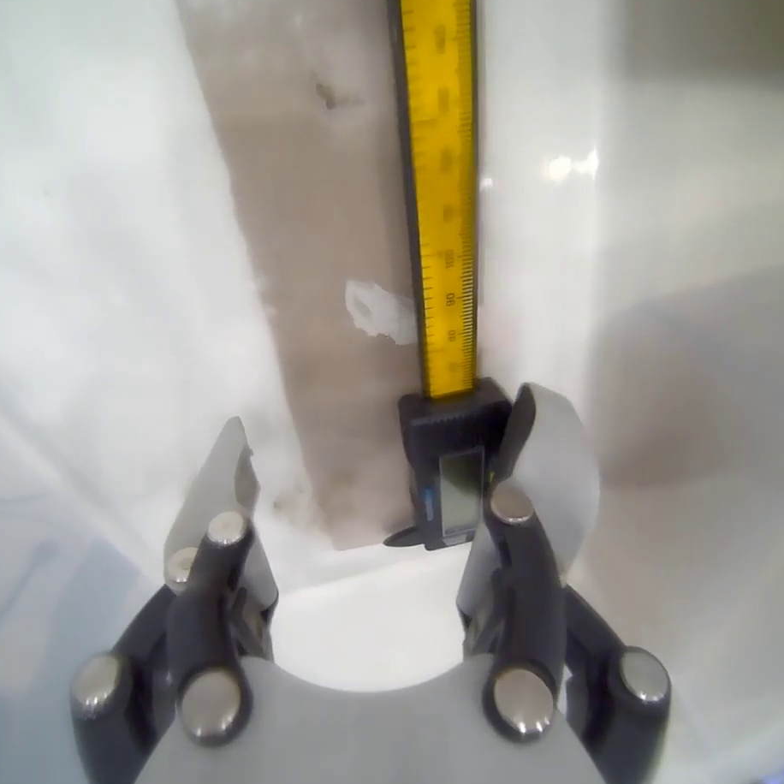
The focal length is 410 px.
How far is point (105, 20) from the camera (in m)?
0.07
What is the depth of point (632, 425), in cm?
14.9
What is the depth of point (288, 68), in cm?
7.7
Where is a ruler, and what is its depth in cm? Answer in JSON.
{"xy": [436, 49], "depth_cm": 7.1}
